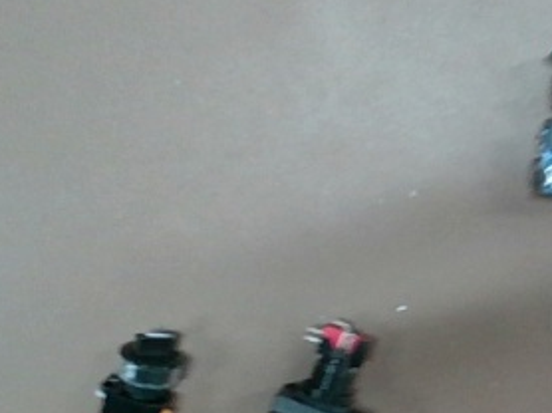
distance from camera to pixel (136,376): 0.438 meters
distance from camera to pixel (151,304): 0.465 meters
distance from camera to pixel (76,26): 0.462 meters
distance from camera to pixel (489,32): 0.414 meters
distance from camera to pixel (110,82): 0.460 meters
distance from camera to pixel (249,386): 0.457 meters
